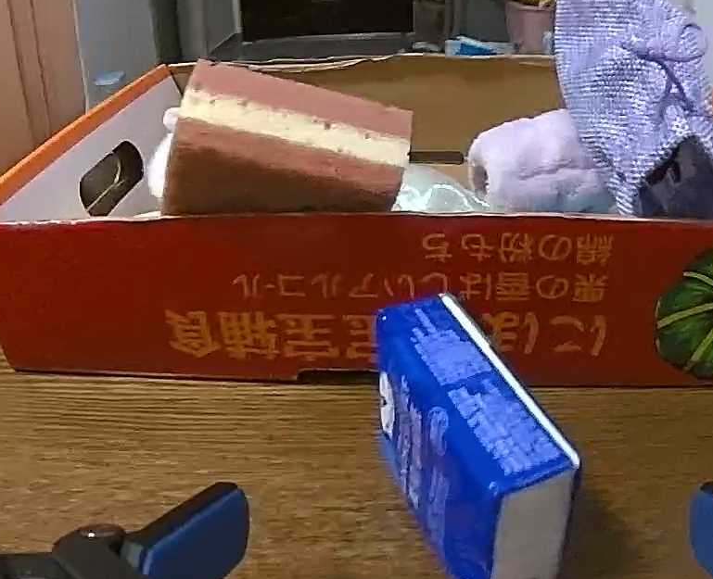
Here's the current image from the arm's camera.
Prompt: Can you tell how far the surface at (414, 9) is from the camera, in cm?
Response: ~428.9 centimeters.

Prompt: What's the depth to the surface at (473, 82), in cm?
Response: ~40.5 centimeters.

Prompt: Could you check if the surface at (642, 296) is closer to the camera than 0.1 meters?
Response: No.

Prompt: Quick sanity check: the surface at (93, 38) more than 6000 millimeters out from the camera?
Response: No.

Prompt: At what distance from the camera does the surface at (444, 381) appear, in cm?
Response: ~16.6 centimeters.

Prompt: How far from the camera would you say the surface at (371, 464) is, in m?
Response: ~0.216 meters.

